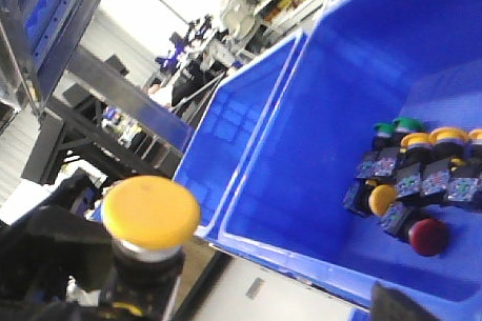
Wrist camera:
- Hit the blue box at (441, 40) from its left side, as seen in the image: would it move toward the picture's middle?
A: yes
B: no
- B
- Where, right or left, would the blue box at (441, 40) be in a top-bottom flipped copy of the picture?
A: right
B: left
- A
